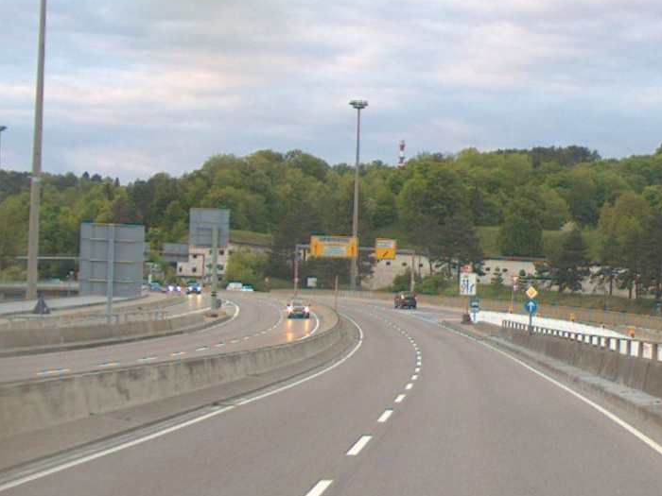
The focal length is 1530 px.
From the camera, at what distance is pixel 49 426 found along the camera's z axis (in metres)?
19.9

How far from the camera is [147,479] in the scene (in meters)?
15.0

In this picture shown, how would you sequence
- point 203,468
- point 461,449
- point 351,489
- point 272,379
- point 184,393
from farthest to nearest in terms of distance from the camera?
point 272,379 → point 184,393 → point 461,449 → point 203,468 → point 351,489

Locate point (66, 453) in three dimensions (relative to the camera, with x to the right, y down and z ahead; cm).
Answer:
(-300, 226, 1796)

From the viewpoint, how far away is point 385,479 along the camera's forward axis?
49.4 ft

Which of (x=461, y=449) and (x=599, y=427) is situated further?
(x=599, y=427)

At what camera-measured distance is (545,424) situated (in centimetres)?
2313

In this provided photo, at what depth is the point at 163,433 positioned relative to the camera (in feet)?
69.9

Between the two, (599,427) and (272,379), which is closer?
(599,427)

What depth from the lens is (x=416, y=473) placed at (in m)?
15.5

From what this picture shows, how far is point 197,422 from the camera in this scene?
23.5 metres

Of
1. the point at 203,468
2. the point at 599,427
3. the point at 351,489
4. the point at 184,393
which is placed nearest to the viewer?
the point at 351,489

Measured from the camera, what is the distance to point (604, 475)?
15391mm

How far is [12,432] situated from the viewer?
60.4 ft

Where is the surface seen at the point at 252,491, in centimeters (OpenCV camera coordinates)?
(-70, 211, 1396)

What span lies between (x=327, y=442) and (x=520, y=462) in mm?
3693

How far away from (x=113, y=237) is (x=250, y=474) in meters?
64.8

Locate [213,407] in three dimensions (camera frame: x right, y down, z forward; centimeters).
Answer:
(-205, 267, 2717)

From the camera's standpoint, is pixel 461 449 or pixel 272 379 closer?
pixel 461 449

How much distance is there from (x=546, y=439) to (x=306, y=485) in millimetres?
6388

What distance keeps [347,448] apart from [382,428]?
358cm

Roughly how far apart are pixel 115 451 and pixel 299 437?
3.05 meters

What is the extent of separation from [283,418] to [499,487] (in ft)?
35.3
